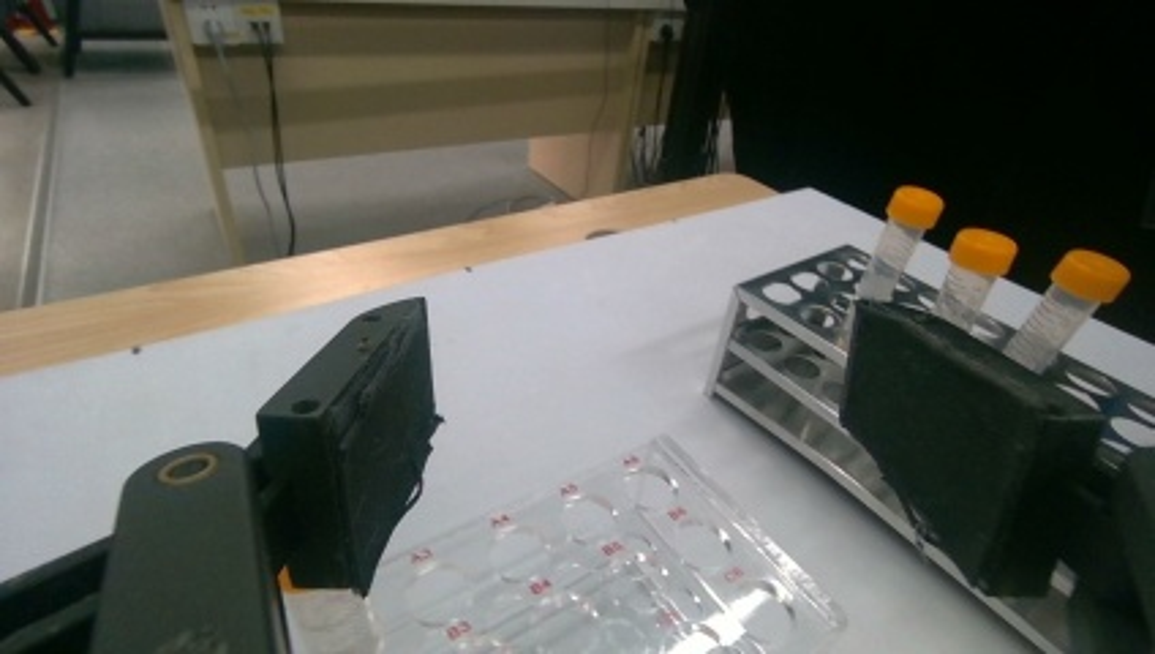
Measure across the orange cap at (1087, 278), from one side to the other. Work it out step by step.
Real size ≈ 1.7 cm
Edges: (1076, 296), (1102, 258)
Size in the image = √((1102 − 1076)² + (296 − 258)²) = 46 px
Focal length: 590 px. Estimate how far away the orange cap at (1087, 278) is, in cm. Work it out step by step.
Distance = focal length × real size / size in the image = 590 × 1.7 / 46 = 21.8 cm
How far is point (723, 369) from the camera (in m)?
0.32
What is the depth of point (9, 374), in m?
0.32
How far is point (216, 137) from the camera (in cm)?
131.3
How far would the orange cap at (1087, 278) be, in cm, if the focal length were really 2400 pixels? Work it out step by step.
Distance = focal length × real size / size in the image = 2400 × 1.7 / 46 = 88.7 cm
